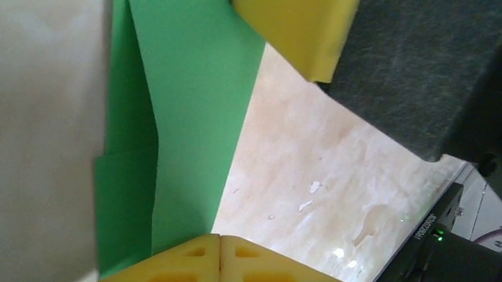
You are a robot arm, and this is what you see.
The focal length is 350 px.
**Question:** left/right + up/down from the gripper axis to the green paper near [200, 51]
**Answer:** left by 0.6 cm and up by 4.9 cm

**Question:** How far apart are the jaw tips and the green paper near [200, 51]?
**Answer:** ~5.6 cm

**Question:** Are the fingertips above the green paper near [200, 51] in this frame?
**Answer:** no

